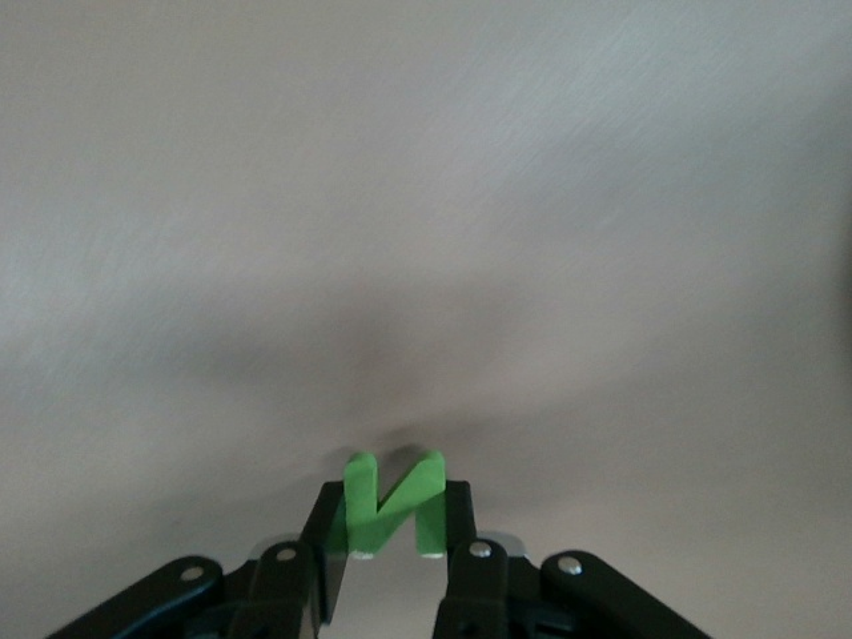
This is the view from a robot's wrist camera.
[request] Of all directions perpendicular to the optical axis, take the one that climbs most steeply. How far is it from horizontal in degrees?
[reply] about 9°
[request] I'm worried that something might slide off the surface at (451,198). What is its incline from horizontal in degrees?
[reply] about 0°
